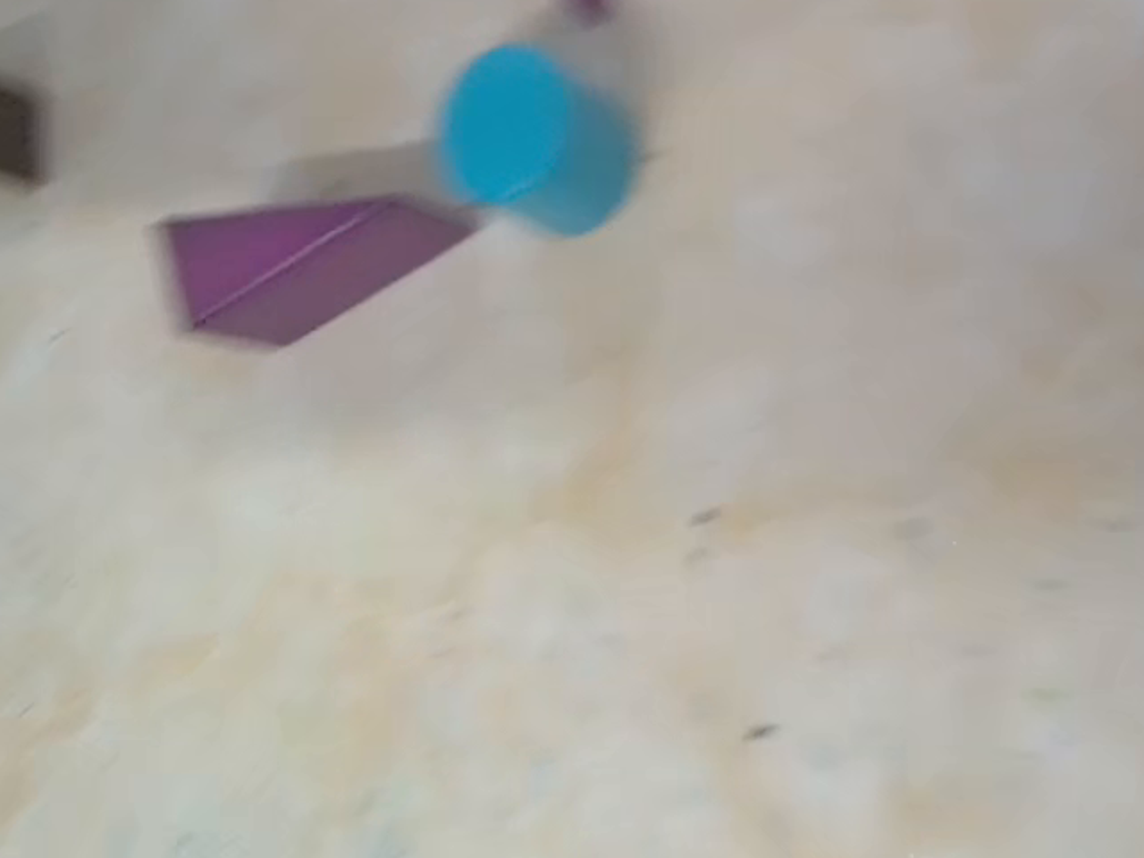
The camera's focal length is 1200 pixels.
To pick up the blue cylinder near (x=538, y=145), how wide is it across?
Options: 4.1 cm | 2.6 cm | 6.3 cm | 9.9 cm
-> 2.6 cm
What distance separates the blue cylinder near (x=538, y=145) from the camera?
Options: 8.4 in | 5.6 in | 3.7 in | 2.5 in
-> 8.4 in
